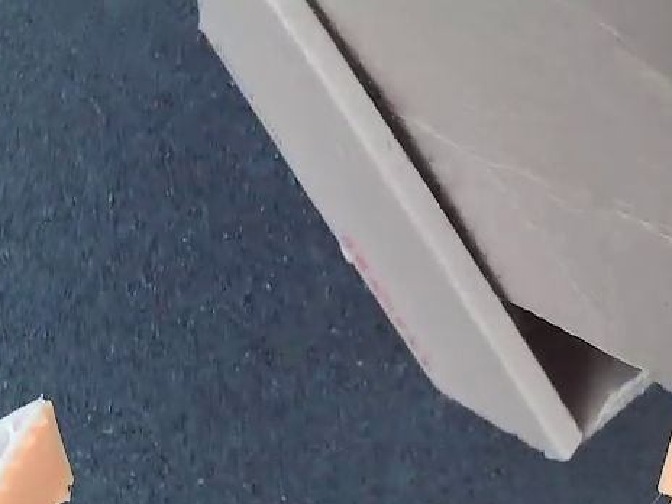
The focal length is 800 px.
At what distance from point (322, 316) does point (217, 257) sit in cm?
3.4

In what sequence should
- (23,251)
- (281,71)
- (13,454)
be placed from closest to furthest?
(13,454)
(281,71)
(23,251)

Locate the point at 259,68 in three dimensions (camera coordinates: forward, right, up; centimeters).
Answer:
(17.8, -1.8, 4.2)

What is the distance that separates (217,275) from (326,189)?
4.7cm

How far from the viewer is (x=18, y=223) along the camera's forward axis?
211 millimetres

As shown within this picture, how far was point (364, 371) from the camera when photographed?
0.226m

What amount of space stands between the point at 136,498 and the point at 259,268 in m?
0.076

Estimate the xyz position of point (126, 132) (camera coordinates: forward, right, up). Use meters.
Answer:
(0.216, -0.059, 0.034)

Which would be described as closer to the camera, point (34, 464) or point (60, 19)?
point (34, 464)

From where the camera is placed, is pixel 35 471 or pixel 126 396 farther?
pixel 126 396

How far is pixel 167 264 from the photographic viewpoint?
0.218 m

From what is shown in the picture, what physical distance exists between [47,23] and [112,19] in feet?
0.067

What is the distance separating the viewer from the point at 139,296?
0.216m

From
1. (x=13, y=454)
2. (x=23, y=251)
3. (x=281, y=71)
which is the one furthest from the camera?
(x=23, y=251)

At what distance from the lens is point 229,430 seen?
8.65 inches

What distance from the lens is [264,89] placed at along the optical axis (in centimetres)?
18.8

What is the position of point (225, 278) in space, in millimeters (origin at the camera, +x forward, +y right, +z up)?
(220, -31, -7)

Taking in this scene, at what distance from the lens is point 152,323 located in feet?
0.712

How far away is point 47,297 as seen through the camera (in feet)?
0.696

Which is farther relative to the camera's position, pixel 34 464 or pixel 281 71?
pixel 281 71

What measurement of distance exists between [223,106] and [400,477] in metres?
0.119

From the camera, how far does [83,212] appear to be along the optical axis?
8.43 inches
